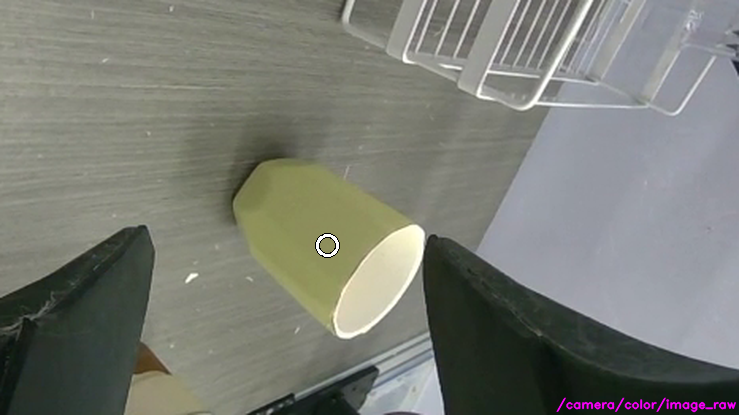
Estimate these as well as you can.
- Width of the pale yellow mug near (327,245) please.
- about 3 inches
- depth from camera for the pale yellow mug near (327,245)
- about 14 inches
